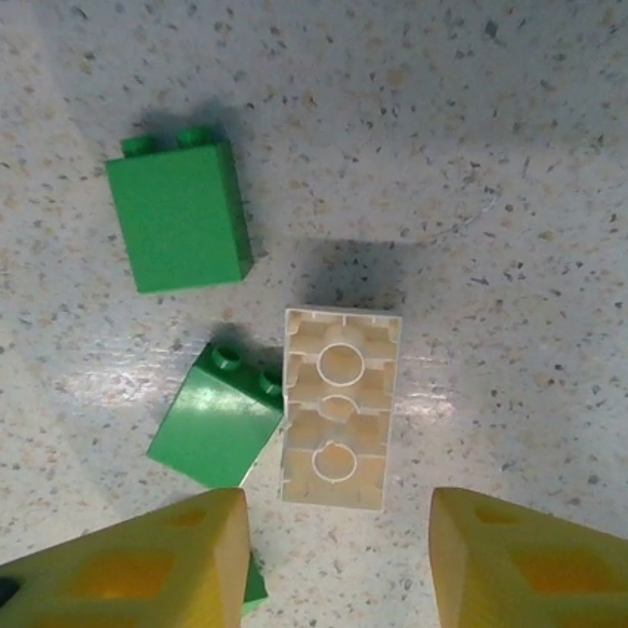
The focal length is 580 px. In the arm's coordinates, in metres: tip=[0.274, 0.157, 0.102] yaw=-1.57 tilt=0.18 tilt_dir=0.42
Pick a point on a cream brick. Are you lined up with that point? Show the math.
Cream brick: at (337, 408)
Where the gripper would land: (355, 355)
Offset right in the picture: about -0.005 m
Offset up in the picture: about -0.017 m
Picture right, in the arm's axes = (cos(yaw), sin(yaw)) = (cos(-1.57), sin(-1.57)) = (0.001, -1.000)
Picture up, in the arm's axes = (-sin(yaw), cos(yaw)) = (1.000, 0.001)
Move = offset right * picture right + offset up * picture up = -0.005 * (0.001, -1.000) + (-0.017) * (1.000, 0.001) = (-0.017, 0.005) m
Goal = tip + move = (0.274, 0.157) + (-0.017, 0.005) = (0.257, 0.162) m
Distance to move = sqrt((-0.017)^2 + 0.005^2) = 0.018 m
Lined up (within 0.02 m)? 0.018 < 0.02, so yes
